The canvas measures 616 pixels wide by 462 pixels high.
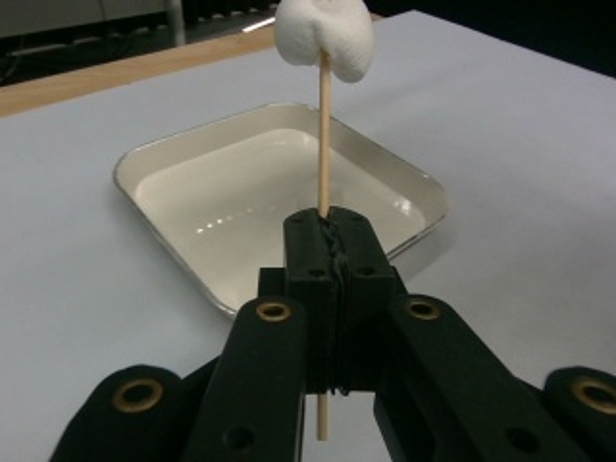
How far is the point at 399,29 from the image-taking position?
0.494 meters

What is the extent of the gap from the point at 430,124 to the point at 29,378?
0.309 metres

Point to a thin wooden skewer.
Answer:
[322,135]

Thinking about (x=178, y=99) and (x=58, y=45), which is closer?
(x=178, y=99)

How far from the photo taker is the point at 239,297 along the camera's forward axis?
0.644 feet

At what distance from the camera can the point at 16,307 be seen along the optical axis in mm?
182

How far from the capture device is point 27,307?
182 millimetres

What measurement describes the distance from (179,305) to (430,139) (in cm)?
22.5

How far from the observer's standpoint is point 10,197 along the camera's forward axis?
0.233 meters

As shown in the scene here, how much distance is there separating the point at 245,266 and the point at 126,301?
0.059 meters

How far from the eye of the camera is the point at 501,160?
308mm

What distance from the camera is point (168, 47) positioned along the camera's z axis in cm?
184.6

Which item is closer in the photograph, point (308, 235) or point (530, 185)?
point (308, 235)

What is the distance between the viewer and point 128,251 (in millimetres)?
212

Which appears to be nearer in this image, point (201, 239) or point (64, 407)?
point (64, 407)

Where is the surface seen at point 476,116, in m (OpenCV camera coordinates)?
(0.139, -0.095, 0.355)

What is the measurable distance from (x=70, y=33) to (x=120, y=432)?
2.182 metres

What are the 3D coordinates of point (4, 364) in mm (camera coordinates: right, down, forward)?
(-124, 55, 162)
